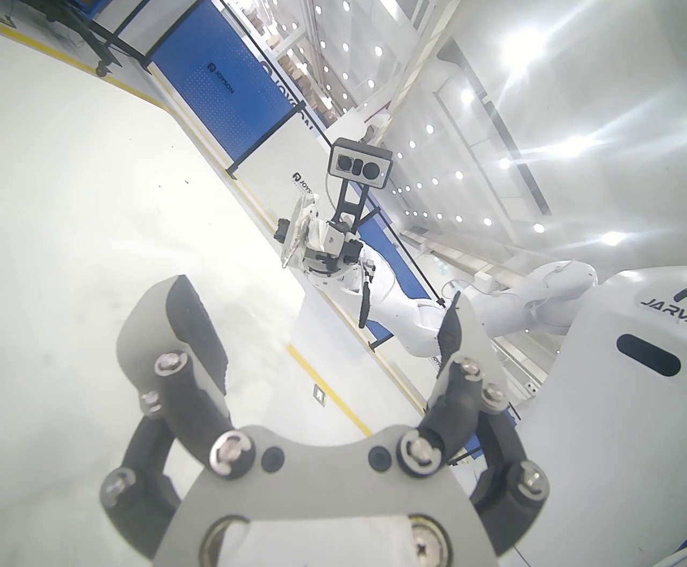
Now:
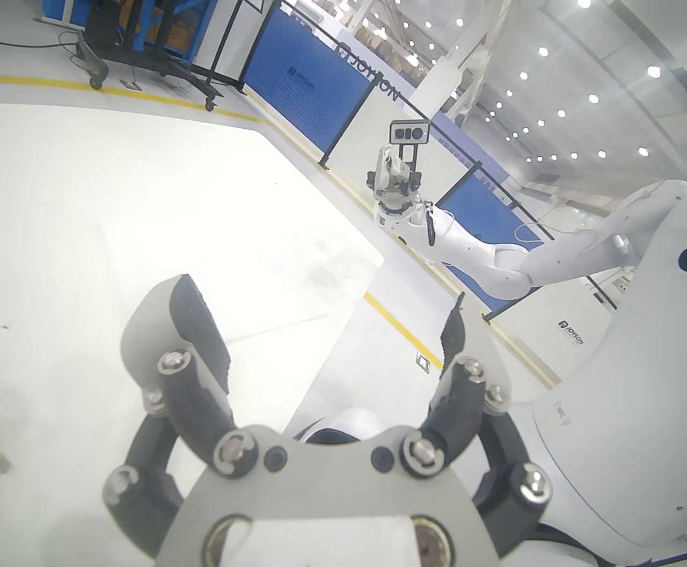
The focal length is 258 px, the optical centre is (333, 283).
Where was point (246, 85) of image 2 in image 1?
[153, 63]
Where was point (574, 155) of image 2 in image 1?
[439, 216]
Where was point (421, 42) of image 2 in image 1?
[336, 89]
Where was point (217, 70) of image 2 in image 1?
[121, 36]
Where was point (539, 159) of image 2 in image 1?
[414, 213]
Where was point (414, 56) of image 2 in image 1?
[329, 99]
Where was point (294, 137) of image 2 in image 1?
[200, 136]
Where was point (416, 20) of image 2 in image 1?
[335, 68]
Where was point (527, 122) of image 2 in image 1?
[410, 182]
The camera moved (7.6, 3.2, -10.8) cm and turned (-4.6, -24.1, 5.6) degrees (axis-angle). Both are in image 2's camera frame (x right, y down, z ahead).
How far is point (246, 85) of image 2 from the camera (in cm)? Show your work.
Match in image 1: (153, 63)
Lens distortion: too large to triangulate
Depth ≈ 320.9 cm
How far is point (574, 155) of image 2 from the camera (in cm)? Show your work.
Match in image 1: (439, 216)
Lens distortion: too large to triangulate
Depth ≈ 522.0 cm
